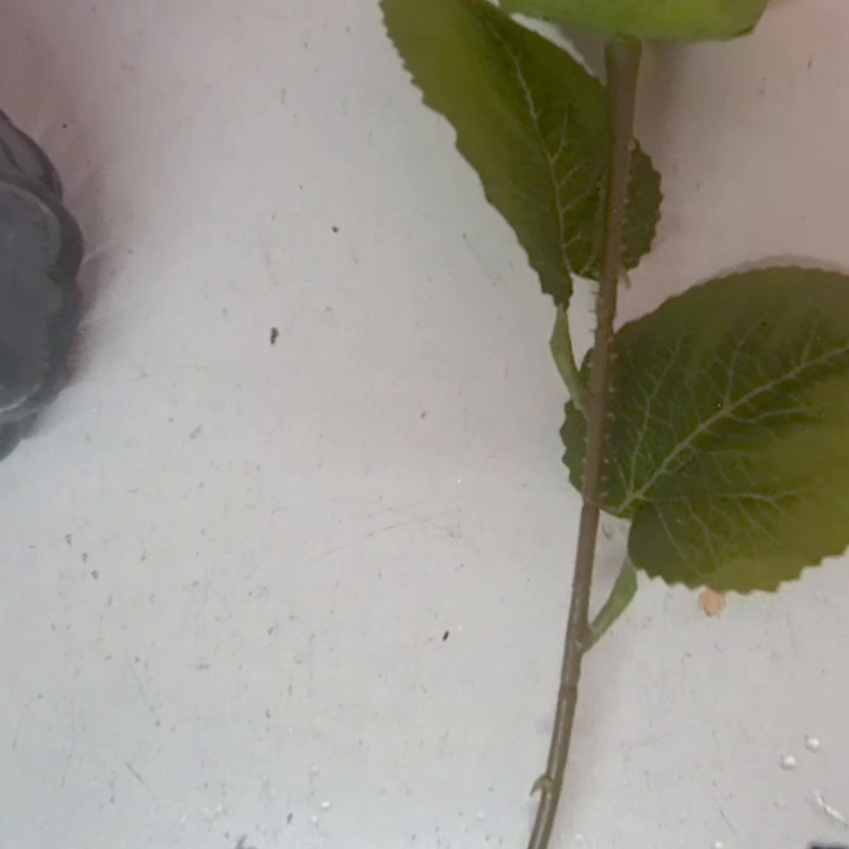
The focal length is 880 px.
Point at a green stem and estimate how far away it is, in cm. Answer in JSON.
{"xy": [594, 470], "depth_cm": 18.8}
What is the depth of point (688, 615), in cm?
19.6
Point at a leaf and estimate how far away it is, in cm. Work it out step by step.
Position in the image: (785, 378)
Opposite edges: (762, 590), (819, 269)
Size in pixels = sqrt((819 - 762)^2 + (590 - 269)^2) = 326 px
True size ≈ 6.6 cm
Depth = focal length * true size / size in pixels = 880 * 6.6 / 326 = 17.8 cm
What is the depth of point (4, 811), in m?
0.23
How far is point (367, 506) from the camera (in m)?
0.21
